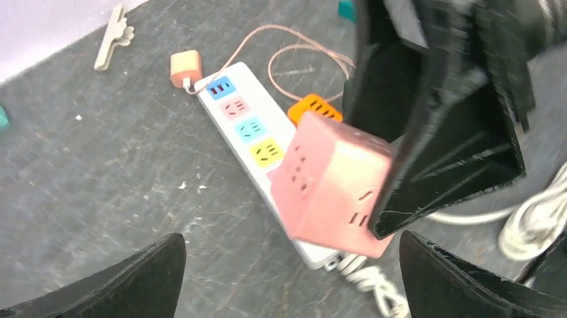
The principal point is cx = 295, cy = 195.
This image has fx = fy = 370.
Query: How is the pink cube socket positioned relative to the gripper's fingertips? Answer with x, y, z in cm, where the camera axes are x right, y down, z forward.
Result: [1.8, -2.8, 3.3]
Query: With the camera at the origin and axes x right, y down, z forward, what are the coordinates of the white power strip in cm?
Result: [-5.3, -9.0, 46.4]
